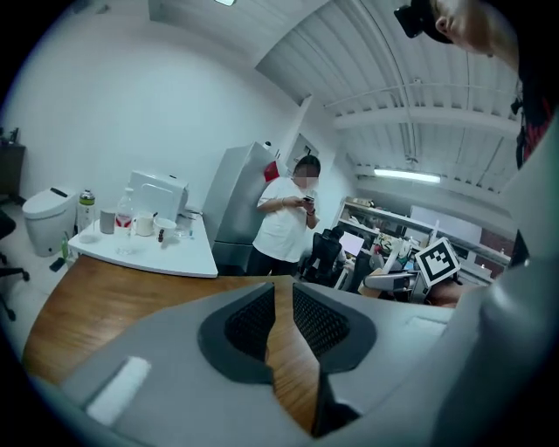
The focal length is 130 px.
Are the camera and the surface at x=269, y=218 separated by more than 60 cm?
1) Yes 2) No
1)

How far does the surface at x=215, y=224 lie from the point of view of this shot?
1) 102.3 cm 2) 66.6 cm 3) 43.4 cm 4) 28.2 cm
1)

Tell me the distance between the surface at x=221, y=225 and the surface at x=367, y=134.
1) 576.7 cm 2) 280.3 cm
2)

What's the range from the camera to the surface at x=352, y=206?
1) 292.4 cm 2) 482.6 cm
1)

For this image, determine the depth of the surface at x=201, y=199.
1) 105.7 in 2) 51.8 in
2)

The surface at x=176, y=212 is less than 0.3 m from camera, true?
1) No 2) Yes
1)

